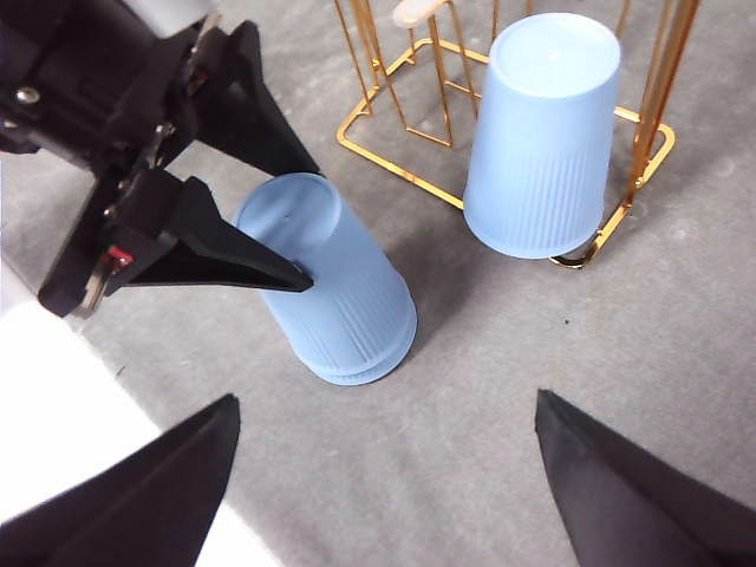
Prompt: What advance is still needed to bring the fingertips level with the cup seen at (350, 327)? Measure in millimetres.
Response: Around 160 mm forward.

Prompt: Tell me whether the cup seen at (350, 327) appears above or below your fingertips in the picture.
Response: The cup seen at (350, 327) appears above the fingertips in the picture.

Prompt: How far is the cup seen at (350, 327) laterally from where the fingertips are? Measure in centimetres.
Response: Close to 2.1 cm left.

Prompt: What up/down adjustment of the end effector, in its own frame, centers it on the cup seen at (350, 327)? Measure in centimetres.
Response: Move the gripper 5.8 cm down.

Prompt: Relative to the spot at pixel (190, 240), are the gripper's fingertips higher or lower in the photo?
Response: In the photo, the gripper's fingertips appear lower than the spot at pixel (190, 240).

